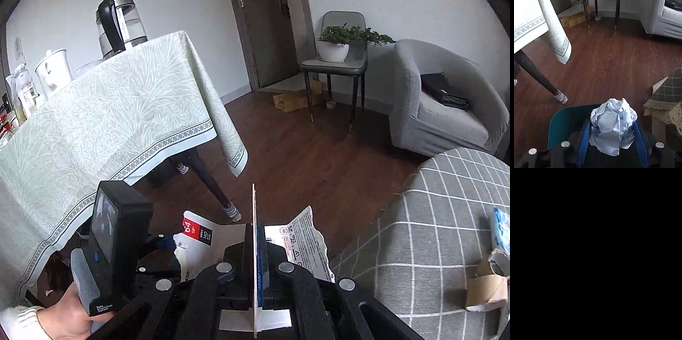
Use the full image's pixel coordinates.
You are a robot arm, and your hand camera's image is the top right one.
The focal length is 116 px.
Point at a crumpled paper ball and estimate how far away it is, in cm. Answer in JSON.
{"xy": [614, 124], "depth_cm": 10.2}
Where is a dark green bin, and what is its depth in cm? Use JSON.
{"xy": [560, 128], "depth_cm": 30.2}
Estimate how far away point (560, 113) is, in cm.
28.7
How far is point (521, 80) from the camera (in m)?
0.71
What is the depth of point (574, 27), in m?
1.18
